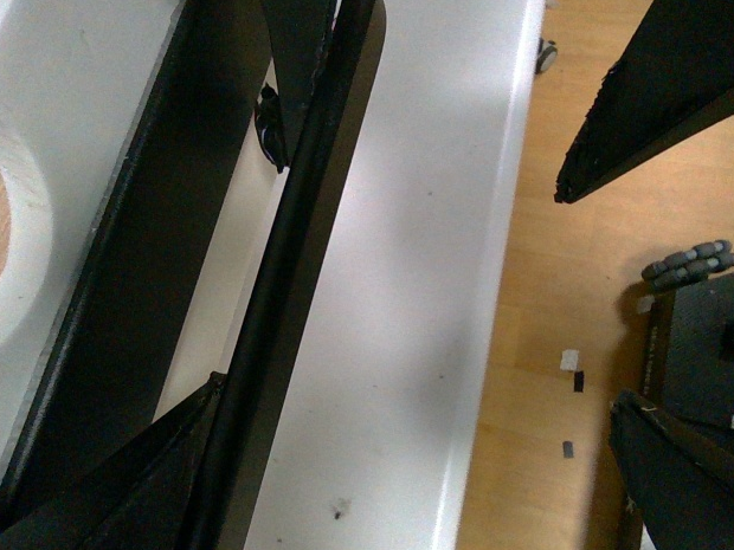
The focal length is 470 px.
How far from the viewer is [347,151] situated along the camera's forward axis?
0.097 m

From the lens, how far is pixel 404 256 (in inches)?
9.86

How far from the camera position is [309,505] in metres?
0.229

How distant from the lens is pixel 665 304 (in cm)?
78.5

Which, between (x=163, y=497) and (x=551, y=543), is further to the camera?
(x=551, y=543)

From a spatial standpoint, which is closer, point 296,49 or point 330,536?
point 296,49

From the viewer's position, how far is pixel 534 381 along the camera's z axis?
0.871 meters

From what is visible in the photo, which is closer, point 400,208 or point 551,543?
point 400,208

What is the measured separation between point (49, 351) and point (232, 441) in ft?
0.130

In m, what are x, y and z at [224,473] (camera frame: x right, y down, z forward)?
(-0.026, 0.036, 0.084)

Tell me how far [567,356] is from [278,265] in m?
0.886

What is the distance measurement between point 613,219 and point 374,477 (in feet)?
2.801

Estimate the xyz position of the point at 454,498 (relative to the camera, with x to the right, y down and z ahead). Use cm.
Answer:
(4.0, 10.2, 21.3)

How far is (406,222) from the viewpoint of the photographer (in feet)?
0.837

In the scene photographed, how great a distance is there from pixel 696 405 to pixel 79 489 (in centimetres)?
84.5

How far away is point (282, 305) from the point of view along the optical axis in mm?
87

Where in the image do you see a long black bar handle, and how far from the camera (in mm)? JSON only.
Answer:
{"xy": [289, 231], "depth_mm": 87}

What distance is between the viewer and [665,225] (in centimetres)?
88.4

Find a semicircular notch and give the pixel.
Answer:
(21,256)
